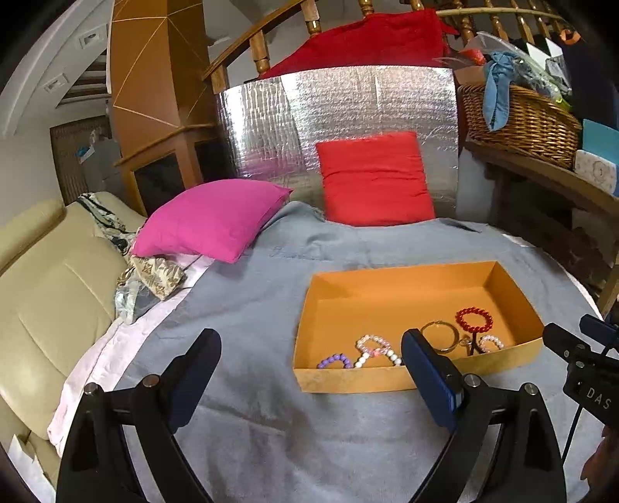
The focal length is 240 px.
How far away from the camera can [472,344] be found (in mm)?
278

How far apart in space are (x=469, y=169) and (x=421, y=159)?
0.957 ft

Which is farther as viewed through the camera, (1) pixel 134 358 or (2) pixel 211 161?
(2) pixel 211 161

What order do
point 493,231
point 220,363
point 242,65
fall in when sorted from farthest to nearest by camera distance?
point 242,65 > point 493,231 > point 220,363

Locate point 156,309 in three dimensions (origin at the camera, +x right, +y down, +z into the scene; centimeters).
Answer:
(-41.1, 11.9, 53.8)

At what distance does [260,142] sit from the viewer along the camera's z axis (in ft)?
2.94

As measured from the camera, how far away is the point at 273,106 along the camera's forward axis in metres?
0.80

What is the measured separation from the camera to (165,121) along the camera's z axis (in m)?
0.67

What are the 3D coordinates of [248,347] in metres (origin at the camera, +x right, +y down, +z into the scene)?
(-0.103, 0.138, 0.377)

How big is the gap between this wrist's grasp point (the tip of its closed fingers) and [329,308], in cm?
30.1

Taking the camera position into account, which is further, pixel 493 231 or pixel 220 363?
pixel 493 231

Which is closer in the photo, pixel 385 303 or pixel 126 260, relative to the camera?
pixel 385 303

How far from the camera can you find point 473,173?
2.765ft

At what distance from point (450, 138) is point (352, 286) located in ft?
2.70

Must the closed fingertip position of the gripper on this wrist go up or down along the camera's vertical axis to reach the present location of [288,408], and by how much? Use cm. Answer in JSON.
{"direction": "down", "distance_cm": 15.5}

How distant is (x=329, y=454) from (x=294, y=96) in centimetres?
105.8

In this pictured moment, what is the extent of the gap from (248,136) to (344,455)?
1.07 meters

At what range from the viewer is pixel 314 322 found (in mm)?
402

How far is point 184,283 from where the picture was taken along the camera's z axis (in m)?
0.61

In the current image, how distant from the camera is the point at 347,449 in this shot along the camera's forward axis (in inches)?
8.38

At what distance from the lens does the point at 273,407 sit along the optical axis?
277 millimetres

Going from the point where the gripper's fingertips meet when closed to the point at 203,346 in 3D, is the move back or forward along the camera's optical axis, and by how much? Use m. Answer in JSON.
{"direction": "back", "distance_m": 0.039}

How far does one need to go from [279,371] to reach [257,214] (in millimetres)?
381

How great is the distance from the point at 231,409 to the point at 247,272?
0.35 metres

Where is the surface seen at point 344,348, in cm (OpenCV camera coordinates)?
(5.3, 12.7, 34.4)

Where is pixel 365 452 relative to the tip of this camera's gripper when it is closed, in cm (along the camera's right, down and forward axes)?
(6.5, 18.0, 7.4)

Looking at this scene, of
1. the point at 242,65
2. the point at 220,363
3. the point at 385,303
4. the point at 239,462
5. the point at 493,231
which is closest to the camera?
the point at 239,462
